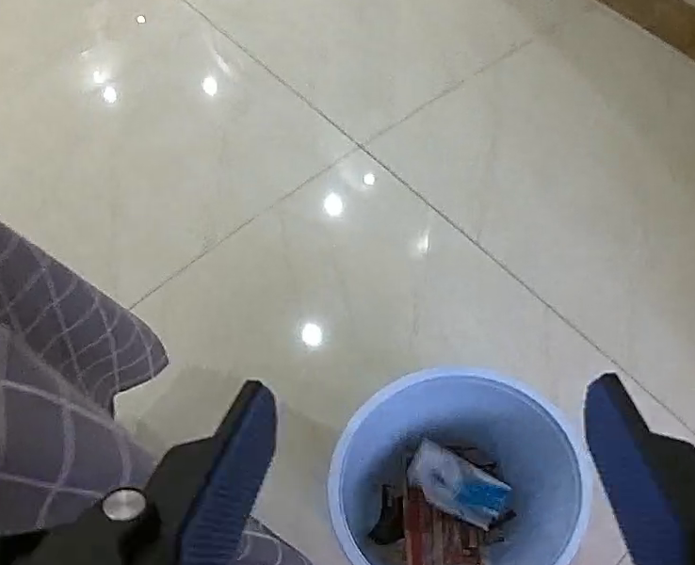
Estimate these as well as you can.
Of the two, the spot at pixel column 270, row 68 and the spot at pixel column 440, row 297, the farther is the spot at pixel column 270, row 68.
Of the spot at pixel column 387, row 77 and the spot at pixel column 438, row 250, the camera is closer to the spot at pixel column 438, row 250.
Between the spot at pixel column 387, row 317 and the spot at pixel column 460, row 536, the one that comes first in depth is the spot at pixel column 460, row 536.
